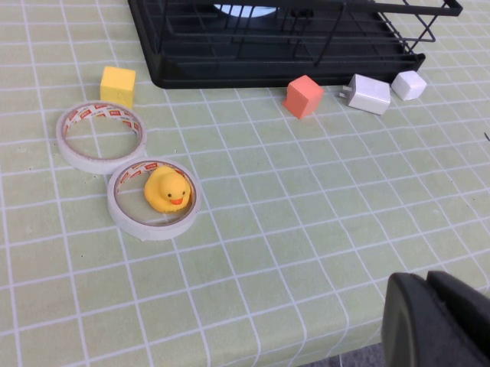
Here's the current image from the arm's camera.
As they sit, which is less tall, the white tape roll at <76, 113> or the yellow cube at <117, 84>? white tape roll
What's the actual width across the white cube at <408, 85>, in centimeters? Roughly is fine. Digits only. 5
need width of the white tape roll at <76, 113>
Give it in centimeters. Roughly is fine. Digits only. 9
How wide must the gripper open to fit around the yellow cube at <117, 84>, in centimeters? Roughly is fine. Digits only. 4
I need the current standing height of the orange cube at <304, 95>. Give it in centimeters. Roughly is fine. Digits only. 4
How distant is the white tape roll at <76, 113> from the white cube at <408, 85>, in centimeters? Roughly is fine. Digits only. 47
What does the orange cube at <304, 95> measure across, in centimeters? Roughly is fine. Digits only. 5
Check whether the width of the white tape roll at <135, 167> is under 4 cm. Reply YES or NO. NO
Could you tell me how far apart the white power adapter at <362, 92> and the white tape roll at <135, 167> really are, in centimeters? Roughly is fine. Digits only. 34
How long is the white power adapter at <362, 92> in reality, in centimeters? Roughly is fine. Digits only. 7
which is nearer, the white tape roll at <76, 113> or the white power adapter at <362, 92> white tape roll
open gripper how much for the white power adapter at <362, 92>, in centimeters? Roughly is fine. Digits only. 5
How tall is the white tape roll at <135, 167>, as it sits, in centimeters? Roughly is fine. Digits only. 2
